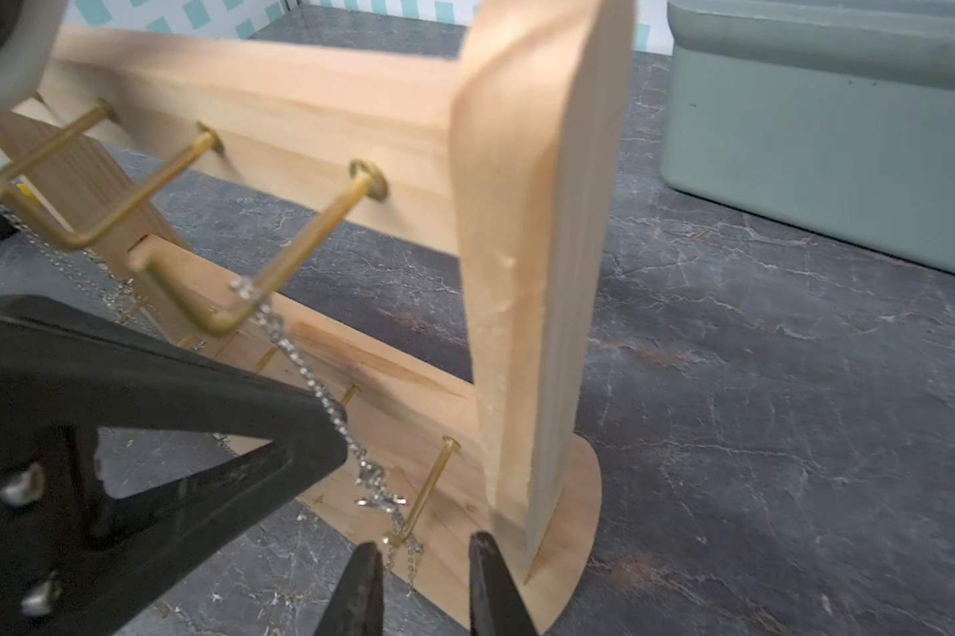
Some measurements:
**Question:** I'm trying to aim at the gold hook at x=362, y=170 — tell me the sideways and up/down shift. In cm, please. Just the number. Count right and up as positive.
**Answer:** -0.9, 7.7

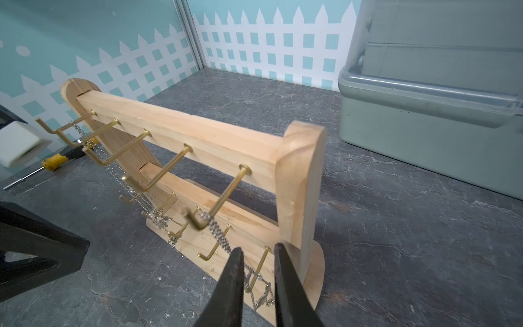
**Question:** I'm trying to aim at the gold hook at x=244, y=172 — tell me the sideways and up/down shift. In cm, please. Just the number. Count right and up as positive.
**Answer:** -0.7, 4.4

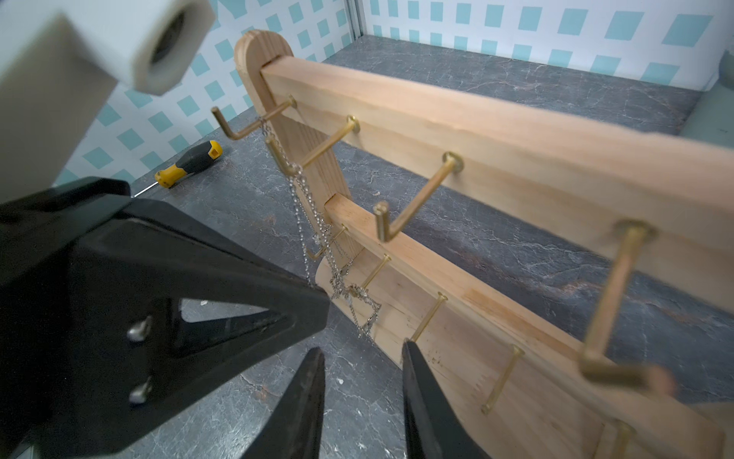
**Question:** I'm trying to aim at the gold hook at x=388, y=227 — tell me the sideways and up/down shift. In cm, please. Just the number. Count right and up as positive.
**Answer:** 0.6, 6.1

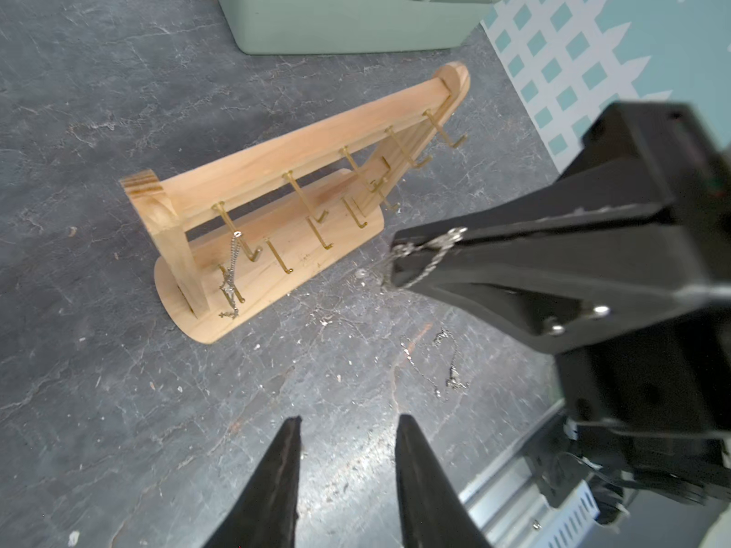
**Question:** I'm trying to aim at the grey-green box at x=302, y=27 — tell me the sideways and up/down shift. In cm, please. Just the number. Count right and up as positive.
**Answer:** -5.4, 16.2

